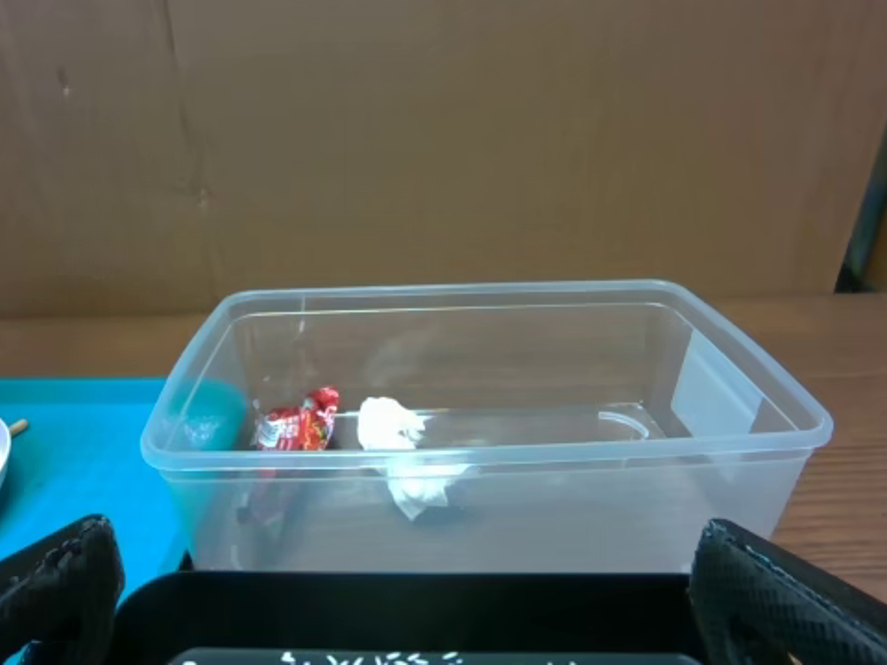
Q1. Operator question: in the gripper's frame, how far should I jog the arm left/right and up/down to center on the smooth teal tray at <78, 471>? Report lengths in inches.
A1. 8.5 inches to the left; 7.0 inches down

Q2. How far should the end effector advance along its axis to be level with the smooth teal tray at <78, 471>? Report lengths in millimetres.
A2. 247 millimetres

